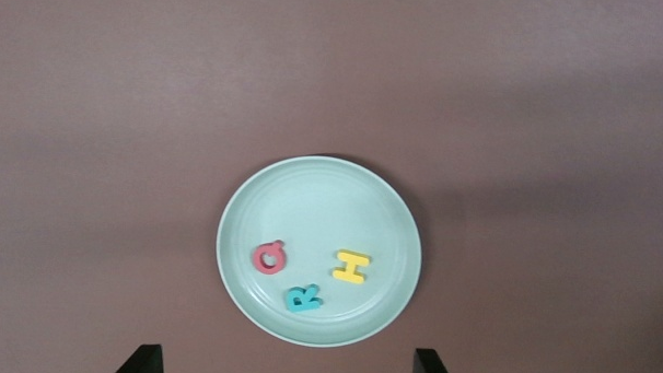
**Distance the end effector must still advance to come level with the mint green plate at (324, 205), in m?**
0.262 meters.

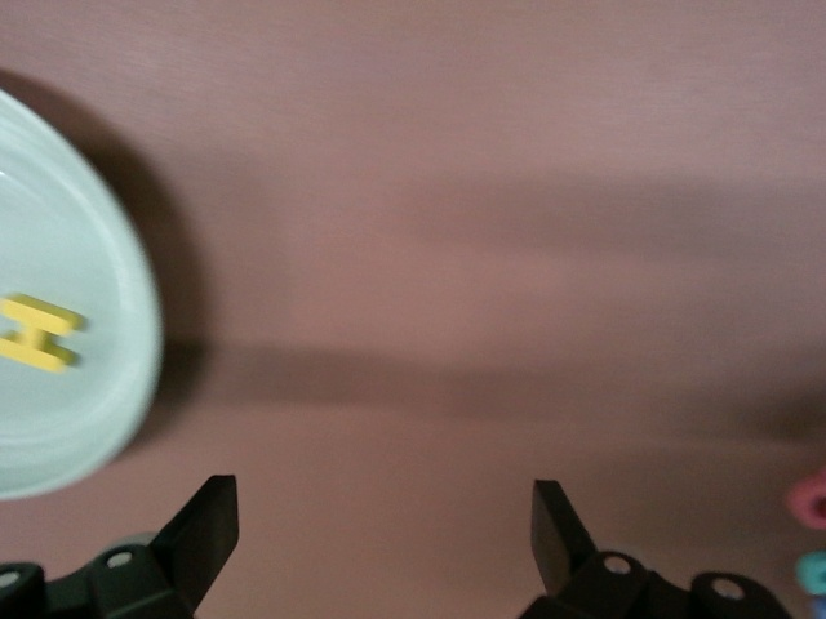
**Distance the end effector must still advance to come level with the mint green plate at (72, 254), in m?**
0.068 meters.

